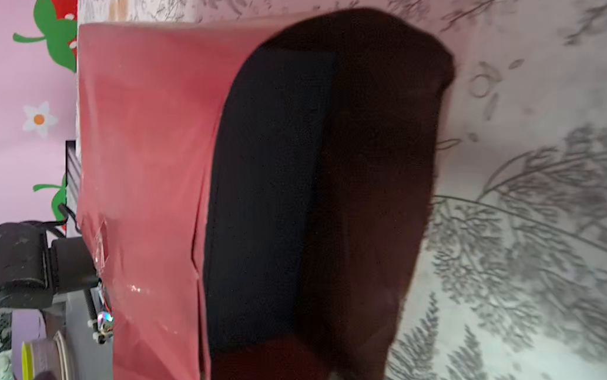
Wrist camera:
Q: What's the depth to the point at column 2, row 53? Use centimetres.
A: 53.7
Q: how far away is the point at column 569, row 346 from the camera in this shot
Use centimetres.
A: 12.5
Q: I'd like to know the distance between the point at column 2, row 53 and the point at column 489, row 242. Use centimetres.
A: 70.9
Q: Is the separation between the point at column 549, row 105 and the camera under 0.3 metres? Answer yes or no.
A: yes
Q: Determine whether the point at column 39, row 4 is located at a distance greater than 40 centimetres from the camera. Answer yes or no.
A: yes
